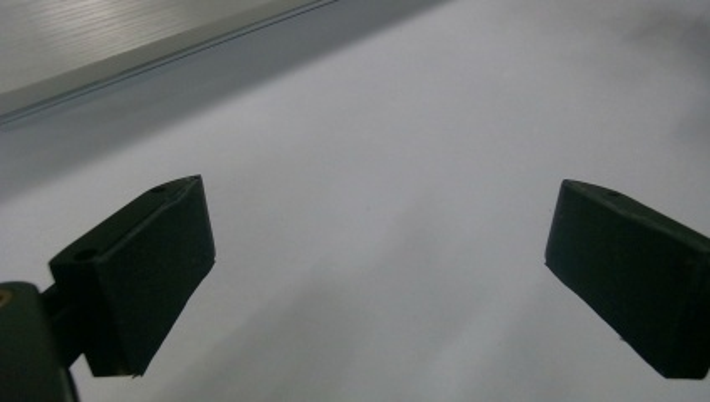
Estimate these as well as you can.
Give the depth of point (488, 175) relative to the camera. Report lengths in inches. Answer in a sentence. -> From the viewpoint of this photo, point (488, 175) is 7.3in away.
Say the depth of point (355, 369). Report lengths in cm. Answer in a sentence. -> The camera is separated from point (355, 369) by 12.5cm.
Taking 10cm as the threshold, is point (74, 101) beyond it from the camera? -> yes
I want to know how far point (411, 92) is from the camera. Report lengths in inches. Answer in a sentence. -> Along the camera's viewing axis, point (411, 92) is 8.4in out.
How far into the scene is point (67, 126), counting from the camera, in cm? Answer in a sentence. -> The z-distance from the camera to point (67, 126) is 16.9cm.
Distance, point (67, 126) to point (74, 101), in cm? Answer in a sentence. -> As the crow flies, point (67, 126) to point (74, 101) is 1.7cm.
